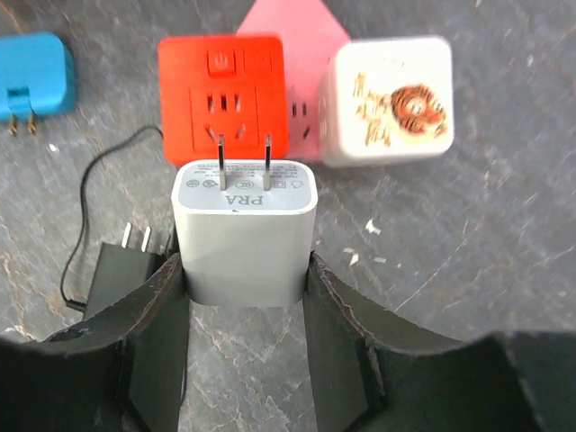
Taking 200 mm as the threshold, is the surface at (231, 29) beyond it from the camera? (Y/N)
Y
Give the depth of the surface at (148, 400) relative to the camera. [millimetres]
78
If I'm looking through this camera, how far away is the surface at (248, 345)? [millimetres]
248
